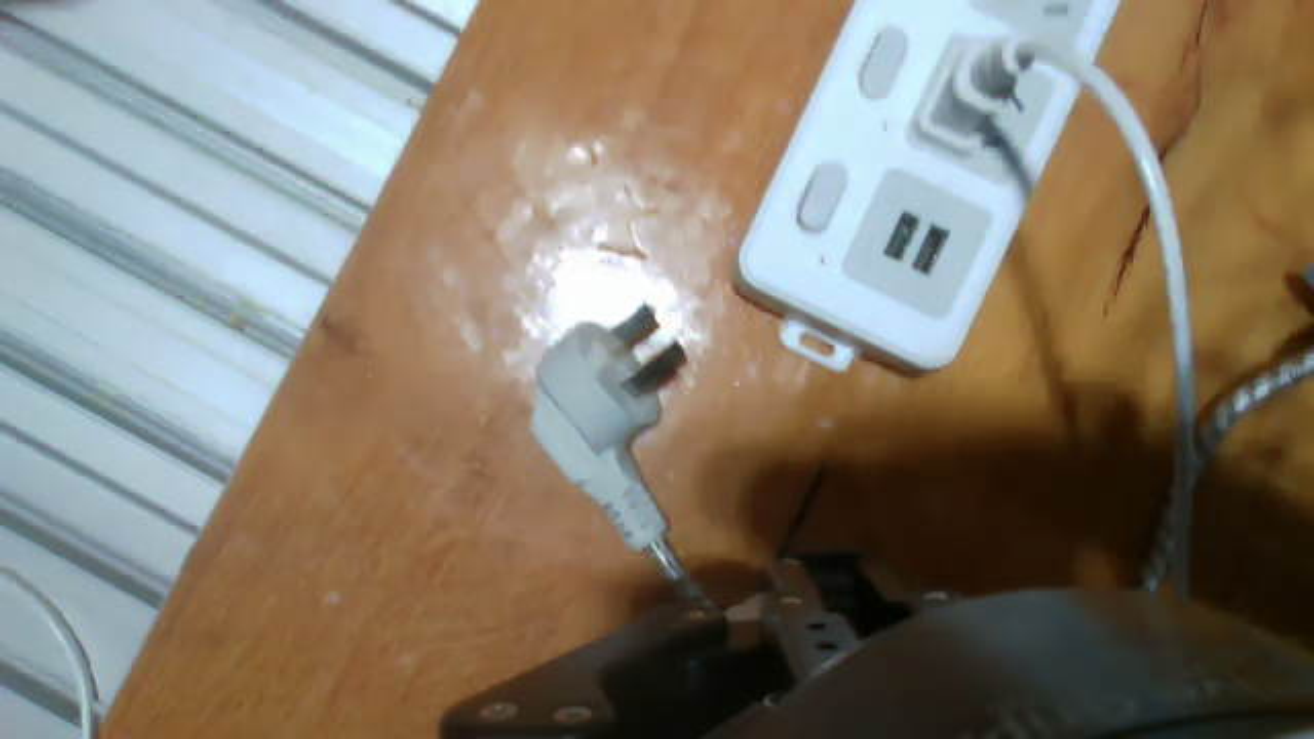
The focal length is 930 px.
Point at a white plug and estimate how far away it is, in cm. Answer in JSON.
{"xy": [596, 407], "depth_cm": 29.5}
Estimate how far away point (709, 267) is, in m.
0.323
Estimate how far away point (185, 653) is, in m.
0.329
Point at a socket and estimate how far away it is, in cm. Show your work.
Location: (887, 216)
Edge pixels: (807, 107), (1023, 208)
Span in pixels = sqrt((1023 - 807)^2 + (208 - 107)^2) = 238 px
Physical span ≈ 7.5 cm
Depth = focal length * physical span / span in pixels = 930 * 7.5 / 238 = 29.3 cm
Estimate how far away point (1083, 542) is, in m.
0.328
